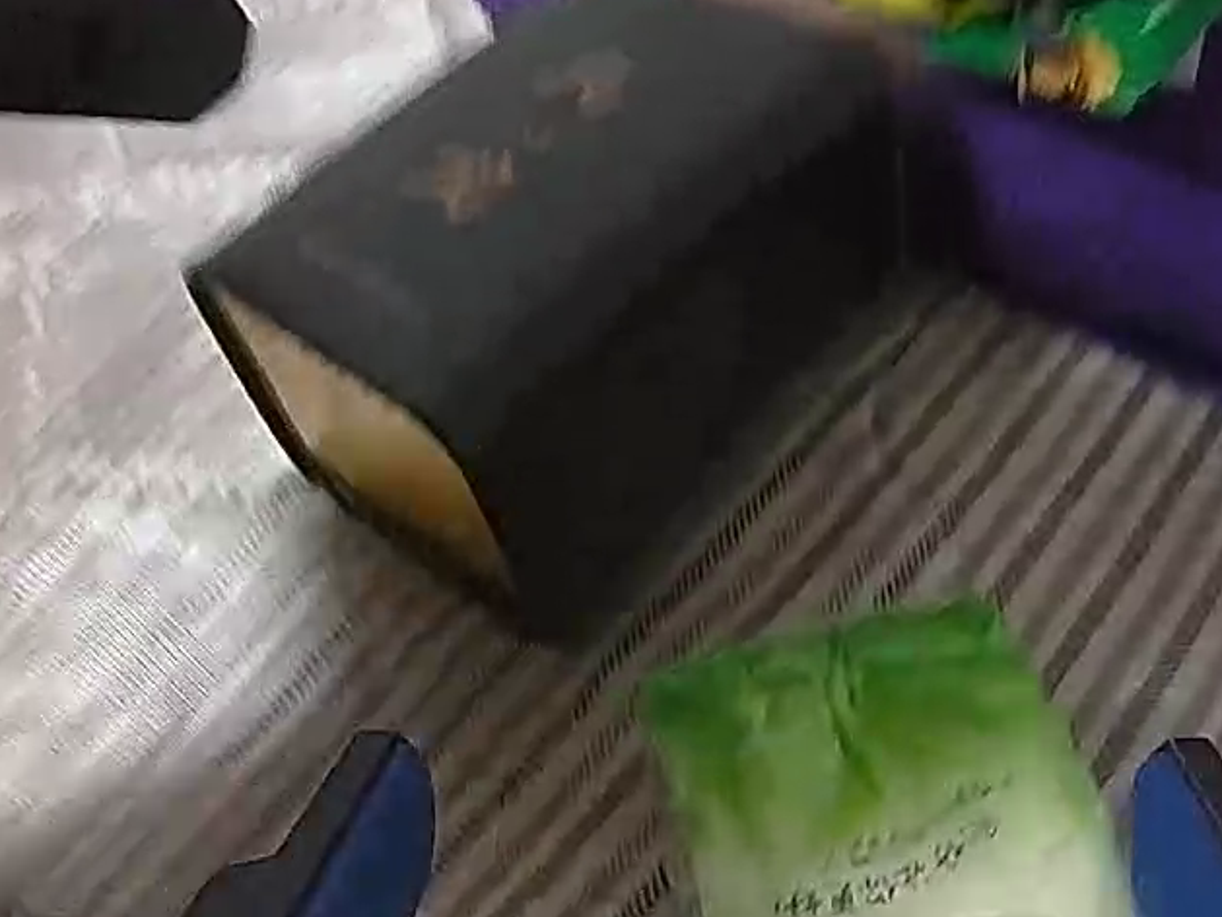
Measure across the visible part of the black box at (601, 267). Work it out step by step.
Real size ≈ 8.8 cm
Edges: (404, 105), (764, 401)
Size in the image = sqrt((764 - 404)^2 + (401 - 105)^2) = 466 px
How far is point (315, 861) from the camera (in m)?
0.088
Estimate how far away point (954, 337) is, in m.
0.249
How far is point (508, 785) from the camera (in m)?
0.195
